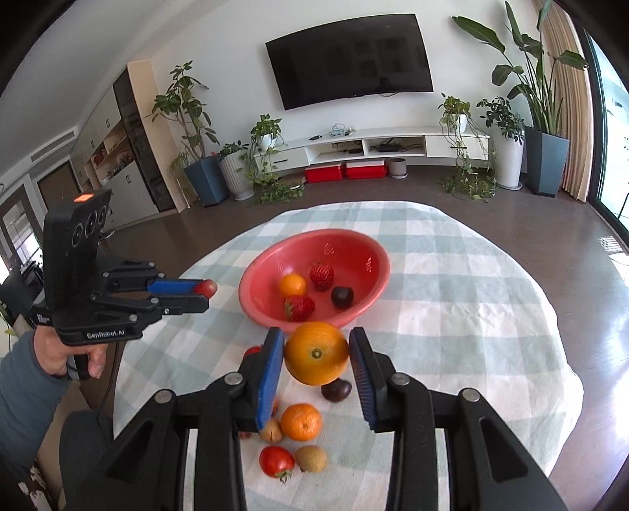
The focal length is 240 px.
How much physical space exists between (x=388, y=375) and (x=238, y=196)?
2479mm

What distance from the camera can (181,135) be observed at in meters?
2.290

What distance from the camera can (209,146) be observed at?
222.5 centimetres

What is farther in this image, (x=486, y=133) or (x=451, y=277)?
(x=486, y=133)

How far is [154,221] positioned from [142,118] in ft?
4.985

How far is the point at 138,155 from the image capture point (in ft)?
7.552

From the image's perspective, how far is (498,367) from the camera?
0.188 m

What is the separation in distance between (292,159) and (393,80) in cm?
114.4

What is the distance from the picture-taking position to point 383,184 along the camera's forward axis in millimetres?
1818

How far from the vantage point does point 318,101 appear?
1.749 metres

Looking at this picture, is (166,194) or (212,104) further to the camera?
(166,194)

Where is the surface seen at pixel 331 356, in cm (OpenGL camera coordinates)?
(0.8, -4.0, -10.9)

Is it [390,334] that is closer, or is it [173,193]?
[390,334]

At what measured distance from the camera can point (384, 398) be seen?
2.74 inches

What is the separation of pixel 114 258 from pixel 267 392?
0.785 feet

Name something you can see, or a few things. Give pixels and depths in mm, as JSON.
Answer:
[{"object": "red bowl", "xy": [366, 303], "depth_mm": 240}]

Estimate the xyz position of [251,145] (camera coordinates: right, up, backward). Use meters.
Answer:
(-0.608, 1.213, -2.014)

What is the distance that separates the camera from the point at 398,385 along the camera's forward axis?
0.237 ft
